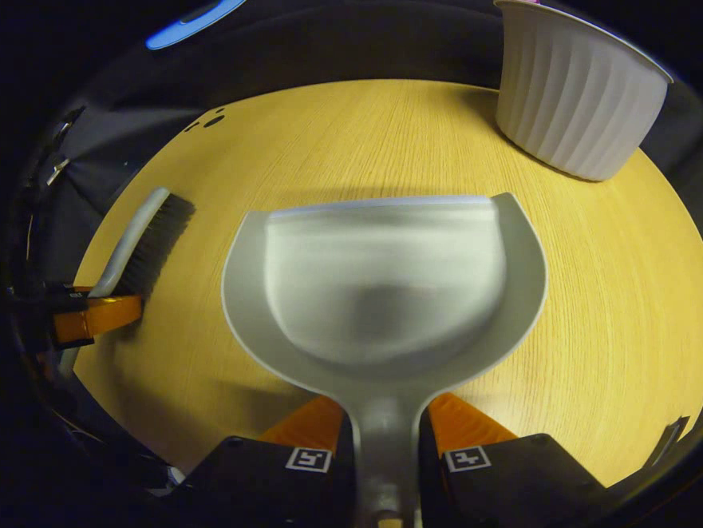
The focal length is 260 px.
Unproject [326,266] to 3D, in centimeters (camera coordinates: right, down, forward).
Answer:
(-1.7, 0.2, 17.7)

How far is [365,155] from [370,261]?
5.87 inches

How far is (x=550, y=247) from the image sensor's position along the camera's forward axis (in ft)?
0.53

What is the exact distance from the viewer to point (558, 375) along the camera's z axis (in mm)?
116

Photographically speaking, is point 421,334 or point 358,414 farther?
point 421,334

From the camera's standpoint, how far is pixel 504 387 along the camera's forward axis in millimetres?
124

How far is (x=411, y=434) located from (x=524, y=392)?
0.10 m

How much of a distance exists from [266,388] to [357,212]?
0.518 feet

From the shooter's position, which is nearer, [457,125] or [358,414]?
[358,414]

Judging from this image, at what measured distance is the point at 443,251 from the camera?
16.3 cm

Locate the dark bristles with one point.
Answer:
(160, 240)

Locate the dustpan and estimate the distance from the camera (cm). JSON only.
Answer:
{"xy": [384, 292], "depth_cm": 16.2}

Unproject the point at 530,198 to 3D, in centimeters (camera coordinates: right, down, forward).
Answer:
(16.3, -7.2, 18.7)

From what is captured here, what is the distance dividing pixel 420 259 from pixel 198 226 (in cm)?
24.3

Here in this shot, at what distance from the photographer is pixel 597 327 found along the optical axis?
121 mm

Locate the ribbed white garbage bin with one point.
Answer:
[575,101]

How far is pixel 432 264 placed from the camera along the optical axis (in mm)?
161

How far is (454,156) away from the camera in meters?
0.23

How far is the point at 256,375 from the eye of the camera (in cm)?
16.5
